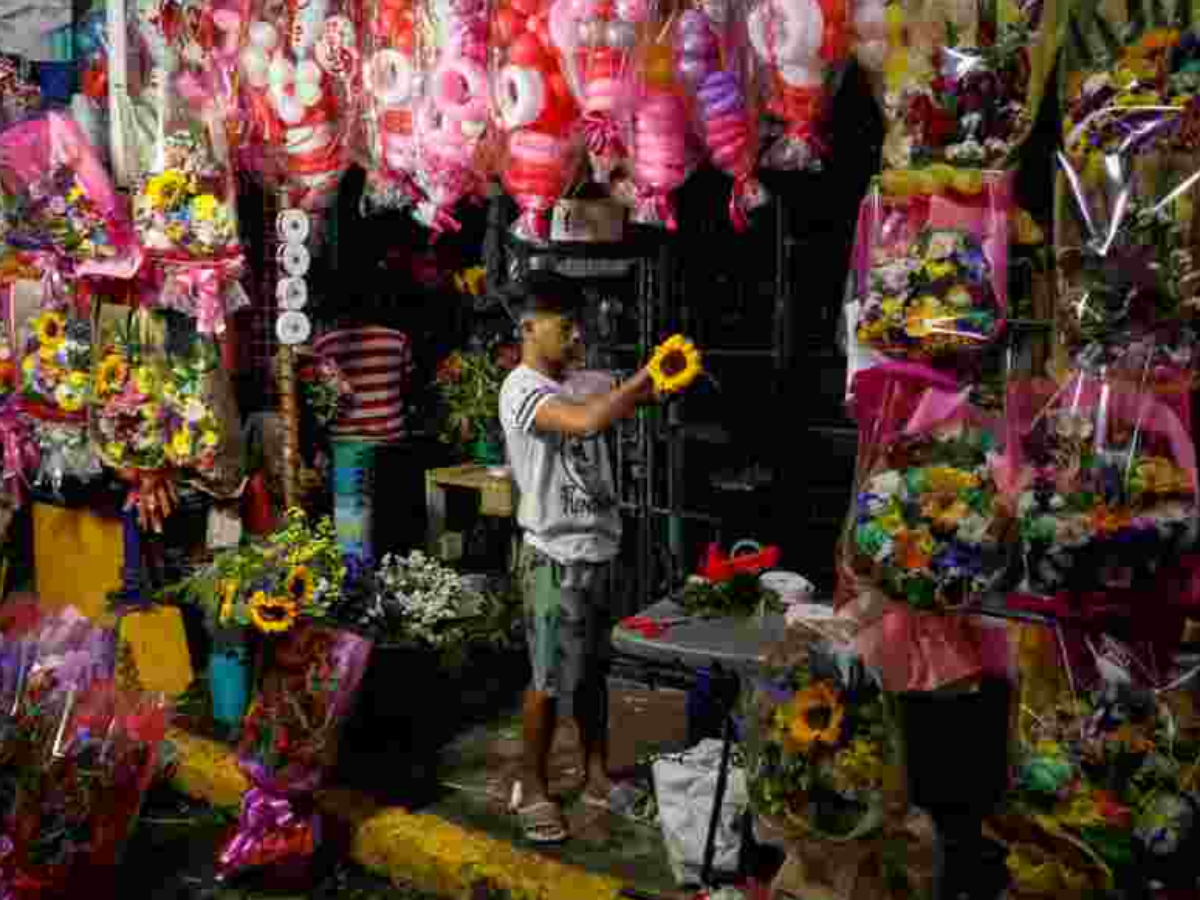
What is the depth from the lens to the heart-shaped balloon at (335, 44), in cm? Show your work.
Opposite edges: (338, 14), (338, 74)
Actual span across the view ≈ 24.3 cm
Apparent span = 74 - 14 = 60 px
Focal length ≈ 1200 px
Distance from the camera = focal length · actual span / apparent span = 1200 · 24.3 / 60 = 486.0 cm
